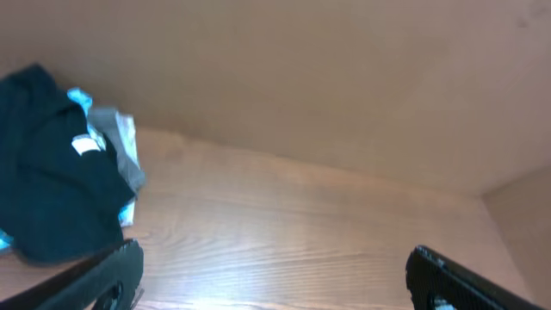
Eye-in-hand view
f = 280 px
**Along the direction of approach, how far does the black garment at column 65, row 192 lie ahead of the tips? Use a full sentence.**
The fingertips would come level with the black garment after a forward move of 10.9 in.

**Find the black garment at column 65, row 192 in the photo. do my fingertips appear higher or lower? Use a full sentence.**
The fingertips are lower in the photo.

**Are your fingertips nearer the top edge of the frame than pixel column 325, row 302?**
Yes.

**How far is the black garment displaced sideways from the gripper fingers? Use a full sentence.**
I need to move sideways to line up with the black garment, and the move is 12.5 in to the left.

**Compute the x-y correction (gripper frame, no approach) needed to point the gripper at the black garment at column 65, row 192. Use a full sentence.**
The alignment correction needed for the black garment at column 65, row 192 in the gripper's frame is 12.5 in to the left and 6.3 in down.

